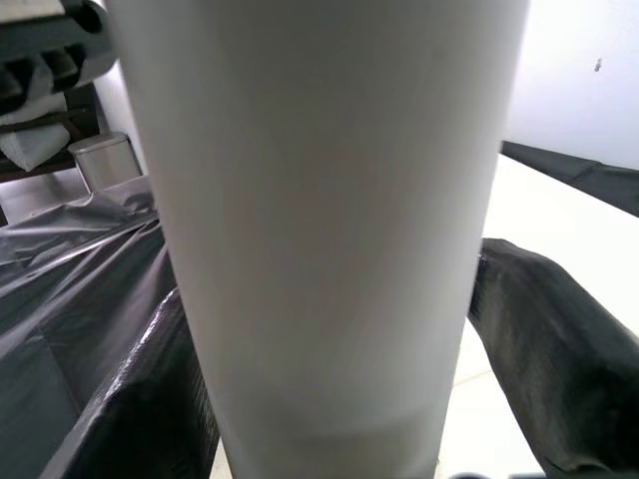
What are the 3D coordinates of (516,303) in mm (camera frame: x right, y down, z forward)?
(32, 11, 66)

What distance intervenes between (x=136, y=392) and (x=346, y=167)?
0.043 meters

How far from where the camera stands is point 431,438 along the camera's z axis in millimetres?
64

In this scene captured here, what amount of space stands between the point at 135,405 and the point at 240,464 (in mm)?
22

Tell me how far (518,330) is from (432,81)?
0.145 ft

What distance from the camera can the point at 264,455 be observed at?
6.2cm

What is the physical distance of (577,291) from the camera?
6.3 centimetres

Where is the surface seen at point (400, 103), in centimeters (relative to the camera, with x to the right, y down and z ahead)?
(0.8, -1.4, 4.2)

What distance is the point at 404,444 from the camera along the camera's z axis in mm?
60

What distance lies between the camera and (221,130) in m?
0.046

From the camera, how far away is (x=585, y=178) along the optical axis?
509 millimetres

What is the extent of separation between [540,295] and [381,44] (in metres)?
0.047

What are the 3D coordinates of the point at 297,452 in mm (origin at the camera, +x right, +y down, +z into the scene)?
(-3, 32, 59)

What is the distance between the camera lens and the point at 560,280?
6.4cm

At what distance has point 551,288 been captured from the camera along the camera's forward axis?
0.207ft

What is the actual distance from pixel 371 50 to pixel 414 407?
0.047 meters

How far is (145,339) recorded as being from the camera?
0.212 ft
